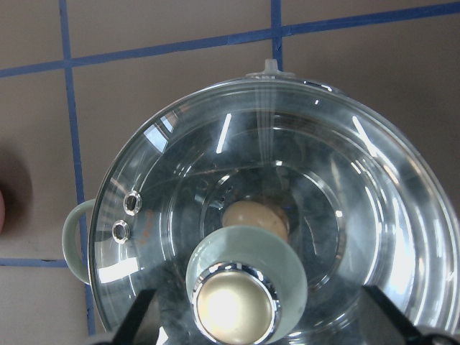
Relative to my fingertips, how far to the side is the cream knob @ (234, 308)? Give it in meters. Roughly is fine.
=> 0.01 meters to the left
